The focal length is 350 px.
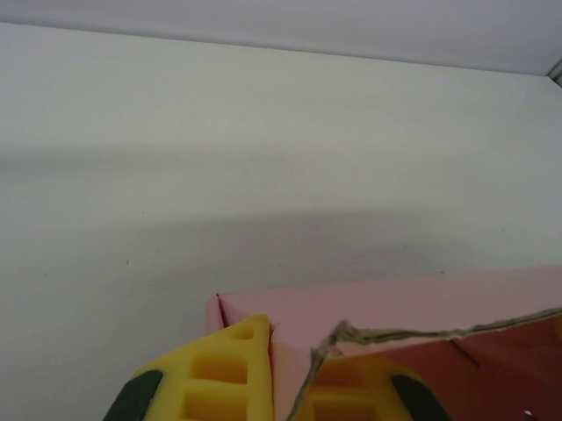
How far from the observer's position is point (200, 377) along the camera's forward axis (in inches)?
2.67

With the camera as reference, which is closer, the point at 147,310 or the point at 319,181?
the point at 147,310

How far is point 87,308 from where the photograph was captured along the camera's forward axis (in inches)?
7.00

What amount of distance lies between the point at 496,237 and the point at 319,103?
0.20 meters

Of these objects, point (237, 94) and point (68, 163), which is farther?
point (237, 94)

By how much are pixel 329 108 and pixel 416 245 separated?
0.16 meters

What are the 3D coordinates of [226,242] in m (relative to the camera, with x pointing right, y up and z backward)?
(-0.033, -0.021, -0.222)

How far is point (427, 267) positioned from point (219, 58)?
27.8cm

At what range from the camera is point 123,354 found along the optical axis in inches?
6.65

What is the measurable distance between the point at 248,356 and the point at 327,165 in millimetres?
236

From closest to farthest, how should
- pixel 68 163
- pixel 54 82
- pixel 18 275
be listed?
pixel 18 275 → pixel 68 163 → pixel 54 82

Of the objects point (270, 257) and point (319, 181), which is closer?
point (270, 257)

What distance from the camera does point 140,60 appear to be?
31.6 cm

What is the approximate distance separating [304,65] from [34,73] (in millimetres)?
255

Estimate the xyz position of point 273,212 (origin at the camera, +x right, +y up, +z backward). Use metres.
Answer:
(-0.003, -0.002, -0.246)

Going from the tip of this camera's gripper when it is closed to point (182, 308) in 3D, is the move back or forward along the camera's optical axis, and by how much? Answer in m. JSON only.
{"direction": "forward", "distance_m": 0.097}

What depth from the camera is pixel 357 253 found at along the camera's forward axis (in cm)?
24.2

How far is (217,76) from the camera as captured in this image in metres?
0.33

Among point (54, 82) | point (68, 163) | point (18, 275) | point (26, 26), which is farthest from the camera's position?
point (26, 26)

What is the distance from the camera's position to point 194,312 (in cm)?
19.0

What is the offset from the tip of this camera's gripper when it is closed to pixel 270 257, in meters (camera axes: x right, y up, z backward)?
(-0.007, 0.004, -0.130)

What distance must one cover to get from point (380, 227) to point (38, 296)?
0.22 metres

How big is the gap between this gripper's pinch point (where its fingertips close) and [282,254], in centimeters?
13.3

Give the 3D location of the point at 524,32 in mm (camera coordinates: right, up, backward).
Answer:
(371, 269, -513)

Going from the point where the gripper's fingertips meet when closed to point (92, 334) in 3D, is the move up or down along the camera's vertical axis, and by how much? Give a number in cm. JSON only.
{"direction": "down", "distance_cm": 2.8}

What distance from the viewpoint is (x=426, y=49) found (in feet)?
1.61

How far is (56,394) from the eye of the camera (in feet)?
0.50
